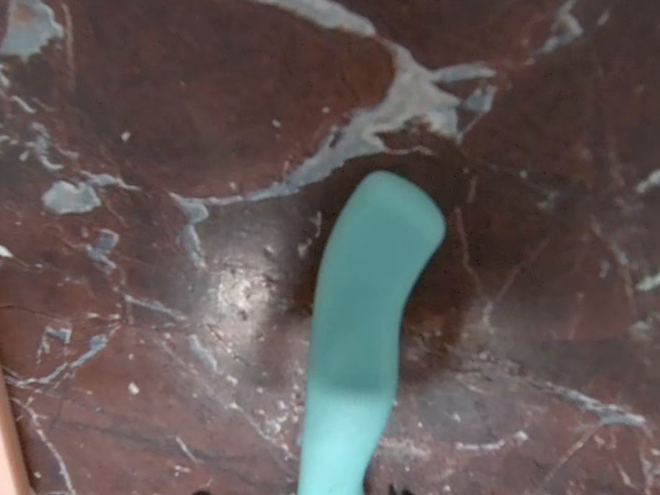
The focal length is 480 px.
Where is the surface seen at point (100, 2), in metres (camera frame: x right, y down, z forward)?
(-0.041, -0.041, 0.083)

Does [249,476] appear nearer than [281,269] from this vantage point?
No

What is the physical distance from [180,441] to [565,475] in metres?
0.09

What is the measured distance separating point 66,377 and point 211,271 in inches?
2.06

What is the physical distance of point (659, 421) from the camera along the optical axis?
0.11 metres

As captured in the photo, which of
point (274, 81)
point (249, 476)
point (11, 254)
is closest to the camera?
point (274, 81)

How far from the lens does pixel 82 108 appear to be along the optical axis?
3.60 inches

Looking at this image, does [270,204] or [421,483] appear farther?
[421,483]

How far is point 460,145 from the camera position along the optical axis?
0.09m

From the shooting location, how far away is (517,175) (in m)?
0.09

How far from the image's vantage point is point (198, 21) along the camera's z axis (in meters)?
0.08

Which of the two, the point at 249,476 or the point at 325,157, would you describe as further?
the point at 249,476

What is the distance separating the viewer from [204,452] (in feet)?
0.41

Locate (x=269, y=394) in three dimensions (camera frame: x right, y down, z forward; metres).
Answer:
(-0.015, 0.033, 0.115)

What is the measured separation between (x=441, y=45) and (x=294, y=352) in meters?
0.07

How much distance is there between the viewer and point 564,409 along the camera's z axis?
0.11 metres

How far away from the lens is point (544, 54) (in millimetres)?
81

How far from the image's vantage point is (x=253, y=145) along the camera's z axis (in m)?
0.09

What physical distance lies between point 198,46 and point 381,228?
0.147 feet

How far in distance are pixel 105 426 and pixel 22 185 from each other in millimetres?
63

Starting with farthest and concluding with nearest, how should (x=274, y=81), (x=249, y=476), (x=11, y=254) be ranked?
(x=249, y=476)
(x=11, y=254)
(x=274, y=81)

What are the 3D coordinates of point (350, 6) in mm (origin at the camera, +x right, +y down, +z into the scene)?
(3, -37, 80)

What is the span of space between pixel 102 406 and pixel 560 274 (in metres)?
0.11
